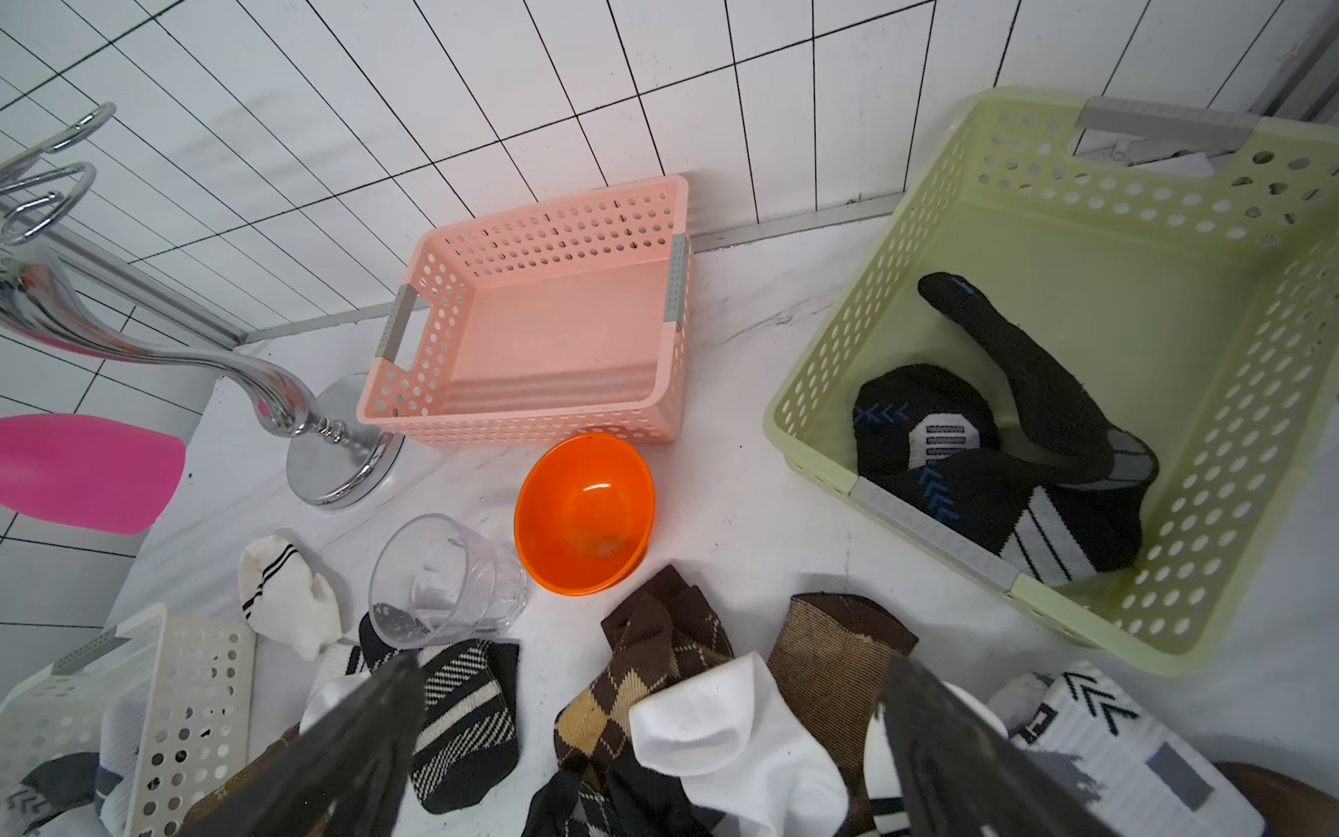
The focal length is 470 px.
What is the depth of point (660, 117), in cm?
39.8
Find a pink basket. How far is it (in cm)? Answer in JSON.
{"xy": [551, 286], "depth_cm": 52.2}
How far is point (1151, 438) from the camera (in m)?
0.289
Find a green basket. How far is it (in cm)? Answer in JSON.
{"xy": [1169, 280], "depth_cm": 32.0}
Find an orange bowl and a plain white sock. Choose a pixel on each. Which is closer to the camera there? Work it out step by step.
Orange bowl: at (588, 492), depth ≈ 38.1 cm
Plain white sock: at (718, 734), depth ≈ 26.2 cm
Comparison: 26.2 < 38.1
Closer: plain white sock
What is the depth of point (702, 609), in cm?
32.4
